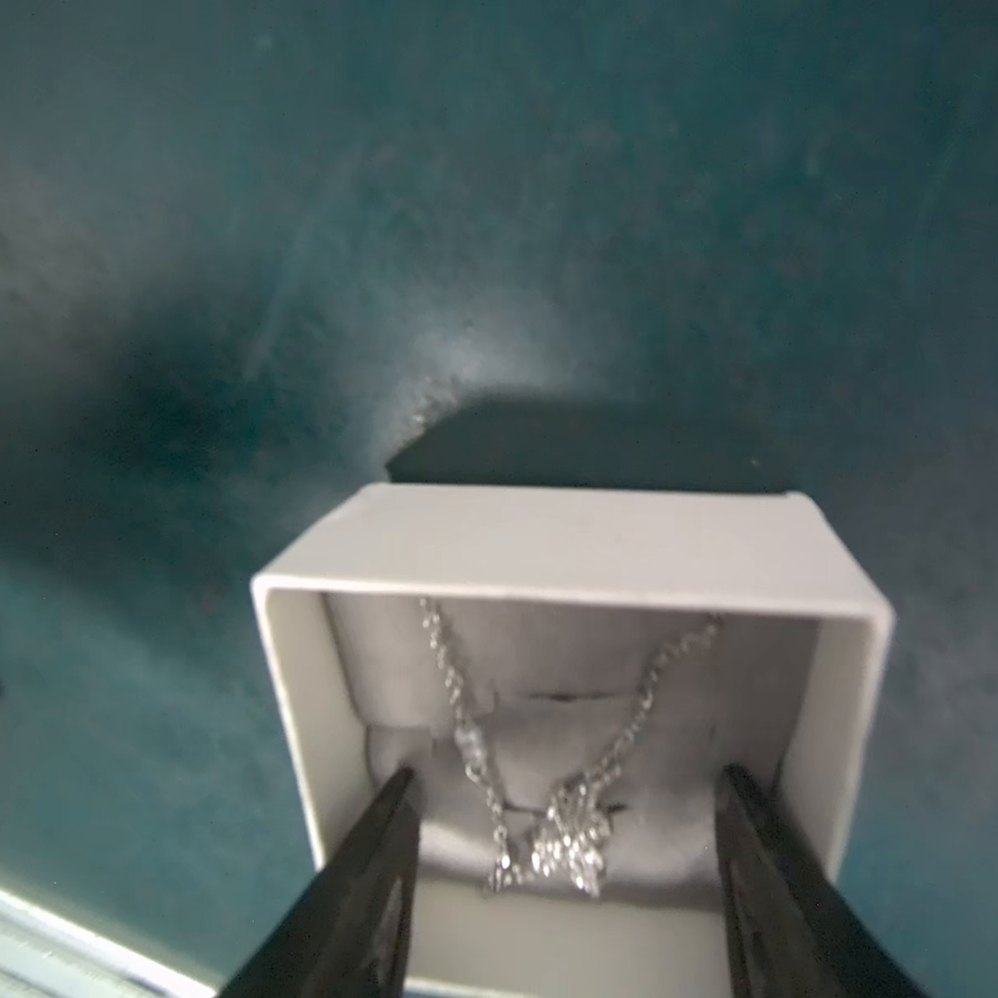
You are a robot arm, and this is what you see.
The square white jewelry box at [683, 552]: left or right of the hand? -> Right for the square white jewelry box.
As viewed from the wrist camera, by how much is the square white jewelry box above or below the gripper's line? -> It's 4.9 cm up.
